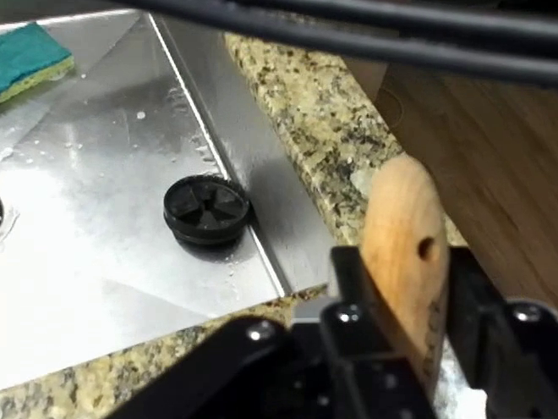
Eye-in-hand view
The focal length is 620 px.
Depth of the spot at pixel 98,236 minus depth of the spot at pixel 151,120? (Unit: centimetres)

Just about -10 centimeters.

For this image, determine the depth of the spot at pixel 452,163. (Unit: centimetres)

173 centimeters or so.

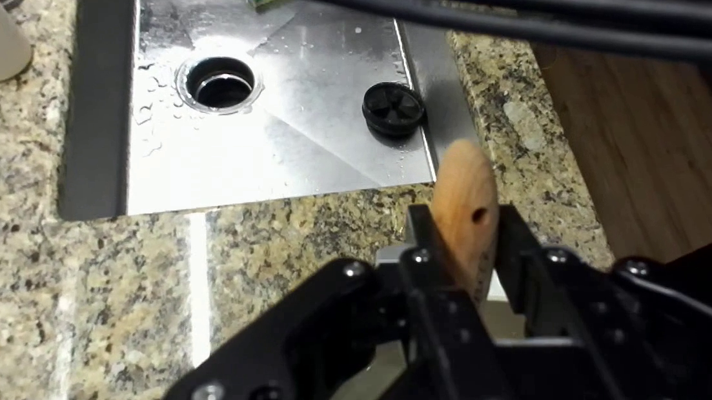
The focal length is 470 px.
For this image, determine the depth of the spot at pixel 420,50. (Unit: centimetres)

65 centimeters or so.

